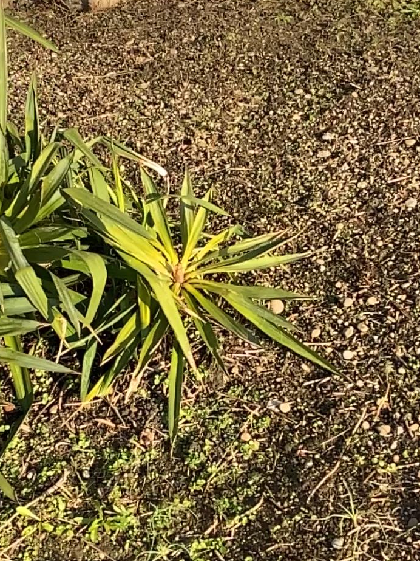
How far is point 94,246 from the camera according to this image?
2388 millimetres

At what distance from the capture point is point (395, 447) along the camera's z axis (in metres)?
1.92

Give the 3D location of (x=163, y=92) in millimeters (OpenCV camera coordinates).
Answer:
(-181, -727, 3742)

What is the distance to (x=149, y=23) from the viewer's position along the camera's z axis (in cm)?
458

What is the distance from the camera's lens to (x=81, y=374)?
214cm

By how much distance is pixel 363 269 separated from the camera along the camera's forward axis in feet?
8.24

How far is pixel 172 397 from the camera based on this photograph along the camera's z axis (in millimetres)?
2101

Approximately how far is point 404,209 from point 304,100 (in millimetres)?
938

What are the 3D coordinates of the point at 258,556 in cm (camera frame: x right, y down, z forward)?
(9, 50, 172)

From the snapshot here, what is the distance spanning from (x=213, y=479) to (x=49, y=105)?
211 cm

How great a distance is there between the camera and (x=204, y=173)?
10.0ft

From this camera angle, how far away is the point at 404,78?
3.75 m

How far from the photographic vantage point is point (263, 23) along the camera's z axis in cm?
451

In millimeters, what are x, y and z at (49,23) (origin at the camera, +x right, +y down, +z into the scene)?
(-776, -1239, 4681)

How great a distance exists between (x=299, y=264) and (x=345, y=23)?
2242 mm
